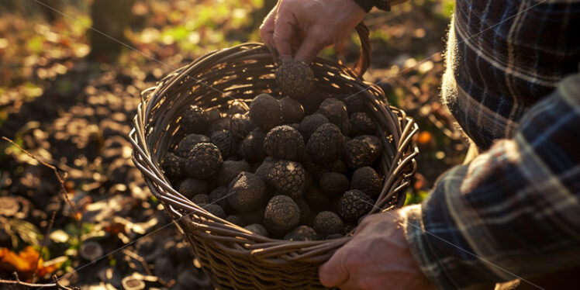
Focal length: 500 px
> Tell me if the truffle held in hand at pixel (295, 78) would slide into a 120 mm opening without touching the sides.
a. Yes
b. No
a
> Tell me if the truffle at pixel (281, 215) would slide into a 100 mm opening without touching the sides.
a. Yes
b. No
a
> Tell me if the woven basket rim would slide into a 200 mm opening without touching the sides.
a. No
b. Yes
a
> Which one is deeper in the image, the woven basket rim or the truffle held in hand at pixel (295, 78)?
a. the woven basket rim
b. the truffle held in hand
b
